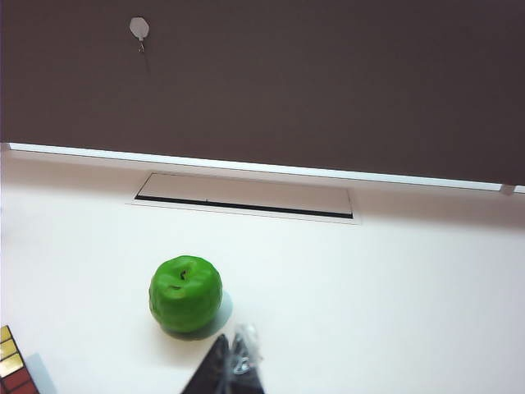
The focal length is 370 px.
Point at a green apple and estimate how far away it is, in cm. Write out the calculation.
Pixel: (186, 294)
Opposite edges: (185, 255), (185, 333)
Size in the image = 333 − 255 = 78 px
Physical size ≈ 8.2 cm
Distance from the camera = focal length × physical size / size in the image = 370 × 8.2 / 78 = 38.9 cm
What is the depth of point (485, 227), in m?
0.626
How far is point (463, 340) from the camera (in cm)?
43.2
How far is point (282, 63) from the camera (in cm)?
62.0
